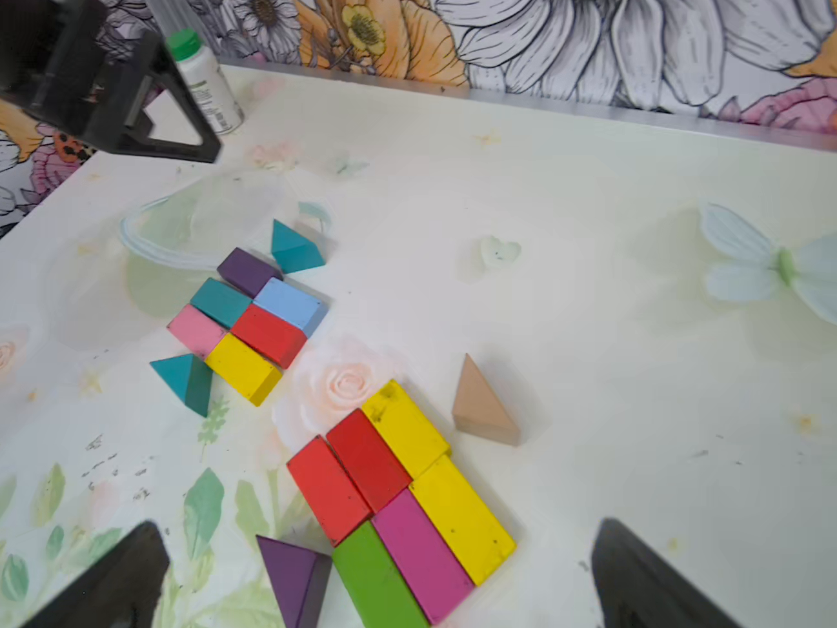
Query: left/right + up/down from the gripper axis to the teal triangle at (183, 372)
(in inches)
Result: left 5.9, down 4.4
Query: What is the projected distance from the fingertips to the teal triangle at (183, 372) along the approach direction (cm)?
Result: 20.8
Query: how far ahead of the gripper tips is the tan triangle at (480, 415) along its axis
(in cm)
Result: 14.0
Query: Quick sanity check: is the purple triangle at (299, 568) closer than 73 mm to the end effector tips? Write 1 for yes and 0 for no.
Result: 0
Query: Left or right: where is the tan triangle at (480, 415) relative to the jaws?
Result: right
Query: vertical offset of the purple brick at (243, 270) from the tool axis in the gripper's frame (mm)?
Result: down 70
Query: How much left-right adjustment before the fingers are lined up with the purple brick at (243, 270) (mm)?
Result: left 123
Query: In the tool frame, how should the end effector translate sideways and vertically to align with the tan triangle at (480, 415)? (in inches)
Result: right 2.4, down 3.6
